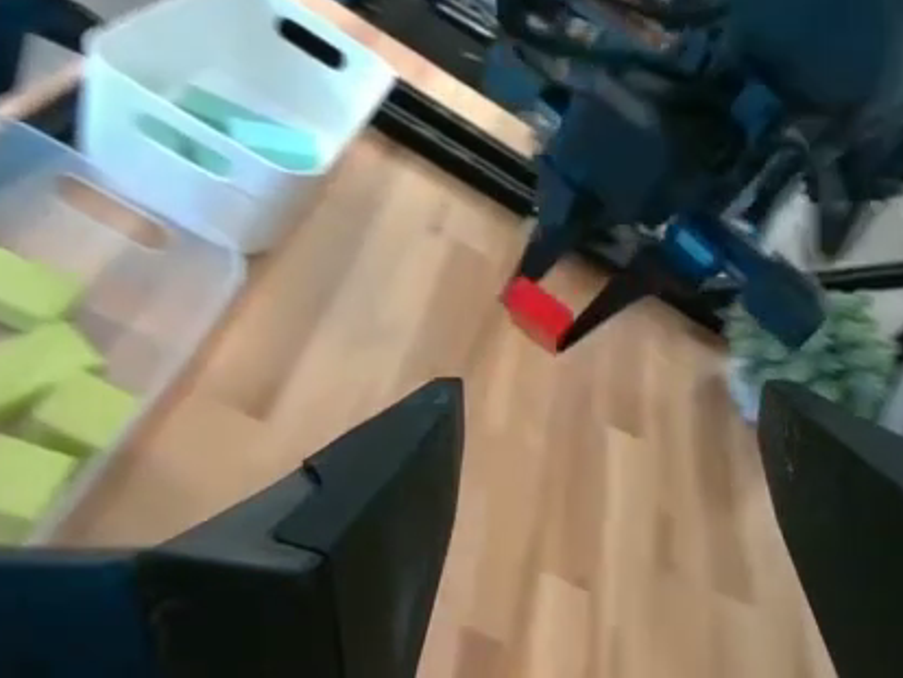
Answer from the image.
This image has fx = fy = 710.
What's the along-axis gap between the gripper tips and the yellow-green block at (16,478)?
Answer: 12.8 centimetres
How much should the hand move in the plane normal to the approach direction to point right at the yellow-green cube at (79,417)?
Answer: left 21.1 centimetres; down 9.4 centimetres
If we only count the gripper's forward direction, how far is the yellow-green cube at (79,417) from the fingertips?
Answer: 15.9 centimetres
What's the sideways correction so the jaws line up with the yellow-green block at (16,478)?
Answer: left 21.8 centimetres
